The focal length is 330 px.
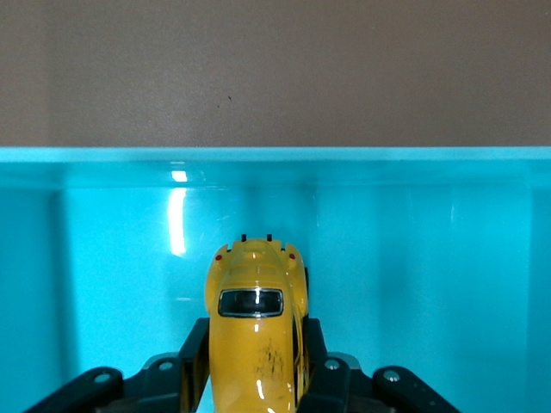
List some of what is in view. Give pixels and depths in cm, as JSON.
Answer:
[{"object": "car", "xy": [256, 330], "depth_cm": 13.0}]

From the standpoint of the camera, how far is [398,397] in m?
0.097

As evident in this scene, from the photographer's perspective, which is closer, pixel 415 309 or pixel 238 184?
pixel 238 184

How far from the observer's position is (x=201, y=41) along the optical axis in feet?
0.625

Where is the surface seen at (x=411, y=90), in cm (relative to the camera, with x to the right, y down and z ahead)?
(8.2, -7.3, 20.4)

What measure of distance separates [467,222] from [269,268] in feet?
0.463

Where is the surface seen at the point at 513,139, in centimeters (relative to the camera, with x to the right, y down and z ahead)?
(15.0, -4.5, 21.1)

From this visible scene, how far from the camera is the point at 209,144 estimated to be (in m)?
0.193

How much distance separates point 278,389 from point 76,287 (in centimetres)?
13.3

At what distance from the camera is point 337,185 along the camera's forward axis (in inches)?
7.79

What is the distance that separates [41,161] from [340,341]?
18.2cm

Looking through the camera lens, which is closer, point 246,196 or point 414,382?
point 414,382

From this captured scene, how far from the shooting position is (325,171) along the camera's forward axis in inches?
5.99

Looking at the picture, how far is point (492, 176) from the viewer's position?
19.4cm

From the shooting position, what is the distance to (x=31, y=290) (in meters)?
0.171

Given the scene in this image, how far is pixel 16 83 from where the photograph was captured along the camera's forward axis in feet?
0.597

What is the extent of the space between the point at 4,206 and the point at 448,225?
24.0cm

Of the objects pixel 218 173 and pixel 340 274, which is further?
pixel 340 274
